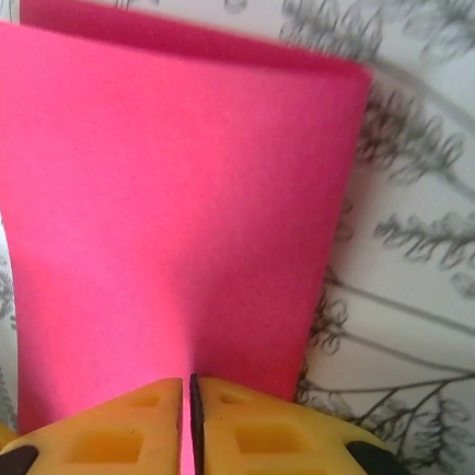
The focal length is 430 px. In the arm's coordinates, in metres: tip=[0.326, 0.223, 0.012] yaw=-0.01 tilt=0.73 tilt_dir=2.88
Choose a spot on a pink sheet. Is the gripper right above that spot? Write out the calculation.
Pink sheet: pixel (161, 200)
Where the gripper would land: (197, 391)
Error right in the picture ≈ -0.005 m
Error up in the picture ≈ 0.044 m
Picture right, in the arm's axes = (cos(yaw), sin(yaw)) = (cos(-0.01), sin(-0.01)) = (1.000, -0.010)
Picture up, in the arm's axes = (-sin(yaw), cos(yaw)) = (0.010, 1.000)
Move = error right · picture right + error up · picture up = -0.005 · (1.000, -0.010) + 0.044 · (0.010, 1.000) = (-0.005, 0.044) m
New position = tip + move = (0.326, 0.223) + (-0.005, 0.044) = (0.321, 0.267) m
Length of the move = √((-0.005)² + 0.044²) = 0.044 m
Lined up (within 0.02 m)? 0.044 ≥ 0.02, so no
